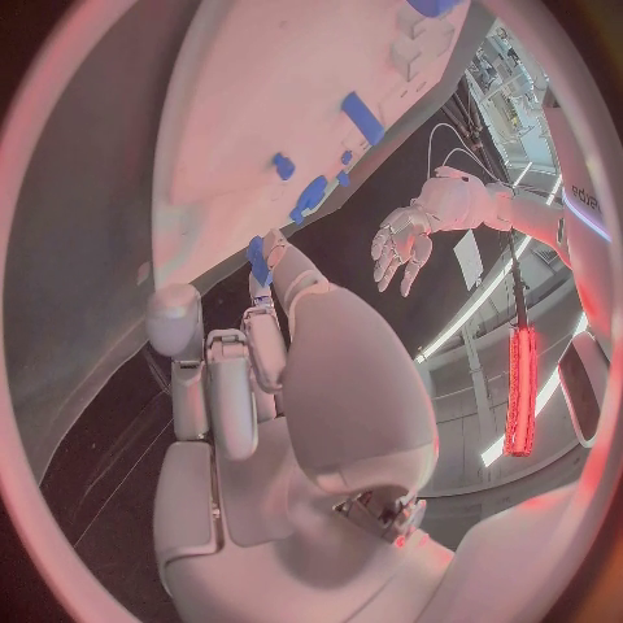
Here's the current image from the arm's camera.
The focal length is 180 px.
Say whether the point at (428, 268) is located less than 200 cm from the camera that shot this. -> yes
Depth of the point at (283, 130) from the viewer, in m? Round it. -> 0.09
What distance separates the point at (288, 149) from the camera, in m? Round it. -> 0.11
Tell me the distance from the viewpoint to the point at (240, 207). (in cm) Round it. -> 15
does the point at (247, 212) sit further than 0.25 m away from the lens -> no
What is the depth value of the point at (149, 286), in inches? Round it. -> 5
